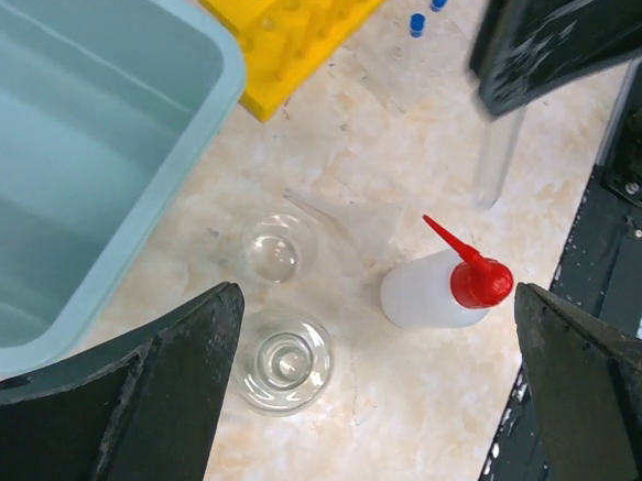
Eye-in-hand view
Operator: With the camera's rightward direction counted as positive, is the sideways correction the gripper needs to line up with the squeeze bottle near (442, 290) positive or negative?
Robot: Positive
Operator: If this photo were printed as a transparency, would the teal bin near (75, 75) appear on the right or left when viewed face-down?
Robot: Right
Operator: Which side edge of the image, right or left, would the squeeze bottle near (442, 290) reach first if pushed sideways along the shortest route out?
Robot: Right
